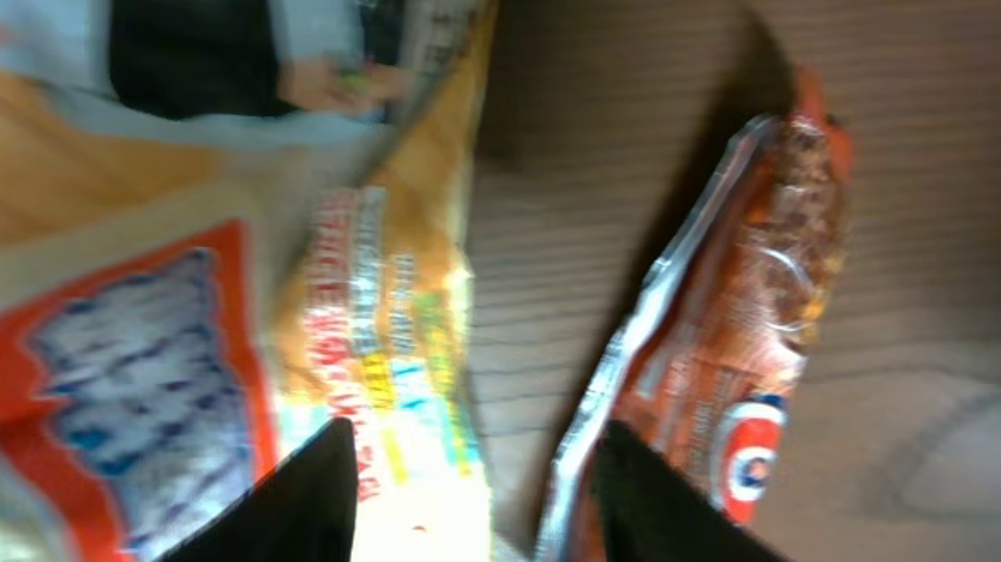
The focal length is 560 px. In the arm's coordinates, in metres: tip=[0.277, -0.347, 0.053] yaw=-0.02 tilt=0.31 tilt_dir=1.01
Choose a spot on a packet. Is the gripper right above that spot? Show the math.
Packet: pixel (695, 381)
Spot straight below the gripper: (440, 360)
Error right in the picture ~ 0.066 m
Error up in the picture ~ -0.008 m
Picture right, in the arm's axes = (cos(yaw), sin(yaw)) = (cos(-0.02), sin(-0.02)) = (1.000, -0.020)
Picture up, in the arm's axes = (-sin(yaw), cos(yaw)) = (0.020, 1.000)
Move = error right * picture right + error up * picture up = 0.066 * (1.000, -0.020) + (-0.008) * (0.020, 1.000) = (0.066, -0.009) m
Goal = tip + move = (0.277, -0.347) + (0.066, -0.009) = (0.343, -0.356) m
Distance to move = sqrt(0.066**2 + (-0.009)**2) = 0.067 m
Lined up (within 0.02 m)? 0.067 >= 0.02, so no
